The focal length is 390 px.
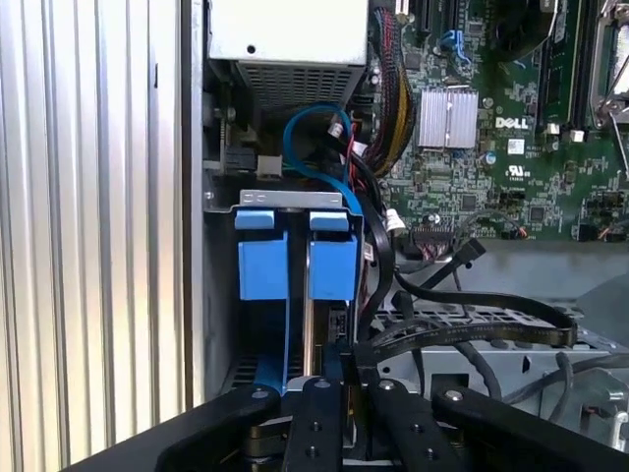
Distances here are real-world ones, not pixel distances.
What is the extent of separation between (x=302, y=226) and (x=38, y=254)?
259 mm

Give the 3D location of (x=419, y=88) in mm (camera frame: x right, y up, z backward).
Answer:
(80, 117, -297)

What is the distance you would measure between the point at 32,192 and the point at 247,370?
0.748ft

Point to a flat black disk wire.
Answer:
[462,329]

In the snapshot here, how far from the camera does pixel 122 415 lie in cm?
33.5

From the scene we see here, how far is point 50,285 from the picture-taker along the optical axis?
0.319m

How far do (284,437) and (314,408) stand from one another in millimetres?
13

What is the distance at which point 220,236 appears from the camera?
188 mm

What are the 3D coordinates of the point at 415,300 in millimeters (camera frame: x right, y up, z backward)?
(81, -49, -313)

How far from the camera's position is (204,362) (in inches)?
6.50

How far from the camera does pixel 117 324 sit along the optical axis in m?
0.326

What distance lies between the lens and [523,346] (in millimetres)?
248

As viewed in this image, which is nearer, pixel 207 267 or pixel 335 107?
pixel 207 267

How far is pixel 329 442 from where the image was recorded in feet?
0.272

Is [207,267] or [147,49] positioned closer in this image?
[207,267]

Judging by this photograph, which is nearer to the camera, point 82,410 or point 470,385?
point 470,385

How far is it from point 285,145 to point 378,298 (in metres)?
0.103

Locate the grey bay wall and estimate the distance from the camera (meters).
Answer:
[219, 295], 0.204 meters

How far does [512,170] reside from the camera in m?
0.308
